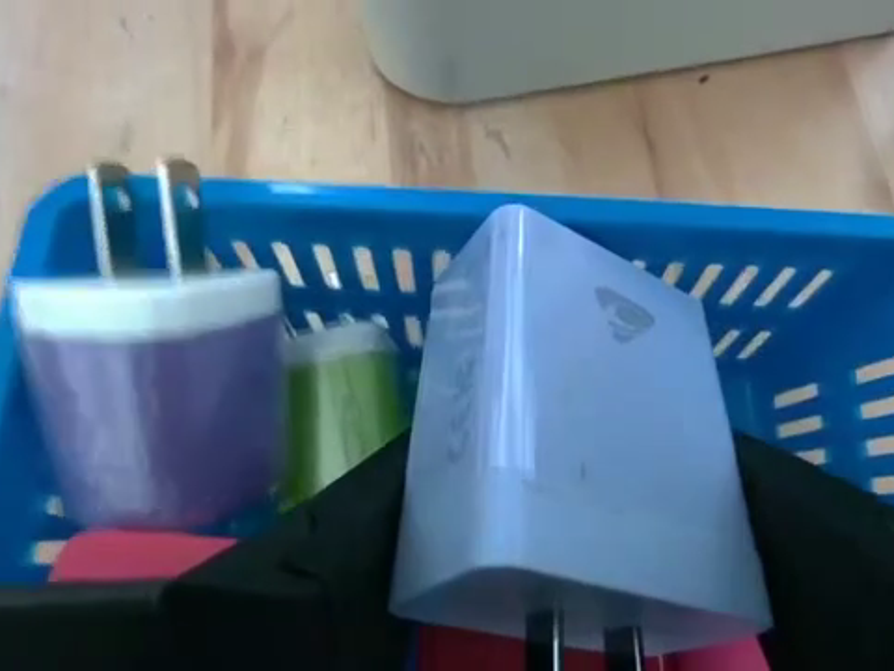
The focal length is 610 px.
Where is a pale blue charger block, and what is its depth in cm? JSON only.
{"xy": [559, 438], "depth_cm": 7.4}
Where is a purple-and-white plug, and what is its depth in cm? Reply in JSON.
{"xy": [144, 390], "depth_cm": 8.3}
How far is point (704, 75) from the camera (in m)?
0.181
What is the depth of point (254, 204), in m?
0.097
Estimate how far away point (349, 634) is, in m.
0.065
